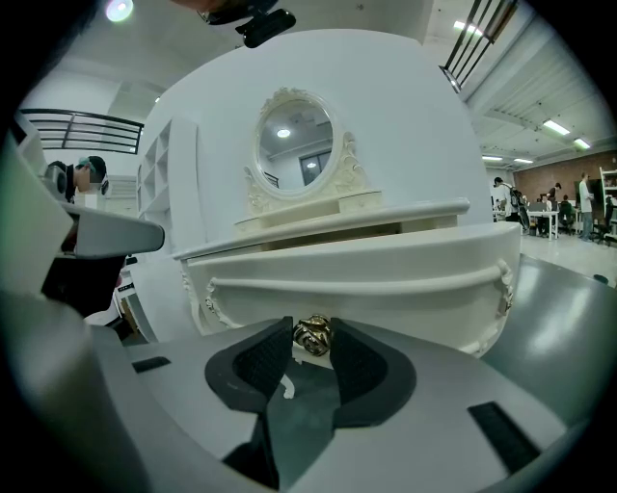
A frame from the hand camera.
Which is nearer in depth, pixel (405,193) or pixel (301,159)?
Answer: pixel (405,193)
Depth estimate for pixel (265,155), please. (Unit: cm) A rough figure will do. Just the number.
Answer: 74
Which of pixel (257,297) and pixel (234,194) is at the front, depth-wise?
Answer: pixel (257,297)
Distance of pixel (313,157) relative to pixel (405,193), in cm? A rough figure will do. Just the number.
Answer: 47
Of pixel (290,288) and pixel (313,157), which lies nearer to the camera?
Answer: pixel (290,288)
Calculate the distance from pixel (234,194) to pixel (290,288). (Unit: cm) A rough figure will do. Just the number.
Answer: 91
